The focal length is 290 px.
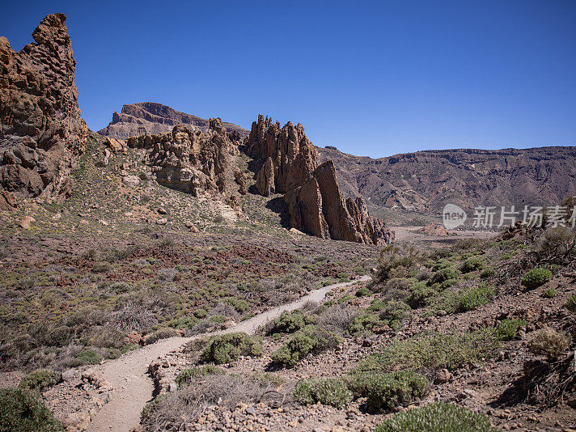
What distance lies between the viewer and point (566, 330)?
459 centimetres

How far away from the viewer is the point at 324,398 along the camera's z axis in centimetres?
526

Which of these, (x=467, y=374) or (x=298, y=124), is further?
(x=298, y=124)

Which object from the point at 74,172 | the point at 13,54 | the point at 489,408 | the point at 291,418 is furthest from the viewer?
the point at 74,172

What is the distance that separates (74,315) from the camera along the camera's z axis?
12.4m

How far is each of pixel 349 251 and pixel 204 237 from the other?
1645 cm

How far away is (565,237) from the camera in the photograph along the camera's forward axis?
336 inches

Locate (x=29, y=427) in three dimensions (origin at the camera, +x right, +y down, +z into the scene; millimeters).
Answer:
(-4883, 4003, 5605)

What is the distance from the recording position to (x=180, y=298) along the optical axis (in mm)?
15861

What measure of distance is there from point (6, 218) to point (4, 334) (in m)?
15.7

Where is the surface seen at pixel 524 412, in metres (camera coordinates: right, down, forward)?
(3.00, 2.48, 3.51)

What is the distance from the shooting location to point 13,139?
24.8 metres

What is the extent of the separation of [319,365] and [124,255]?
18.7m

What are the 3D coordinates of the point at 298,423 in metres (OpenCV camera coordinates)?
(0.17, 3.40, 4.69)

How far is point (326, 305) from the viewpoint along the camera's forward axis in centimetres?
1423

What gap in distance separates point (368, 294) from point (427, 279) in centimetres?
301

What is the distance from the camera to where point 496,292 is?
27.2 ft

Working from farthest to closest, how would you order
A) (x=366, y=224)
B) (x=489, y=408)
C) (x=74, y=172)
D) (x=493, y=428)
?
(x=366, y=224), (x=74, y=172), (x=489, y=408), (x=493, y=428)

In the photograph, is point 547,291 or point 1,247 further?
point 1,247

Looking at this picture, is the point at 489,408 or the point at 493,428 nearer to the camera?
the point at 493,428

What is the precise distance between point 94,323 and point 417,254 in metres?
19.6

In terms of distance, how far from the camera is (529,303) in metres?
6.54

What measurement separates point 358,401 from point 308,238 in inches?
1401
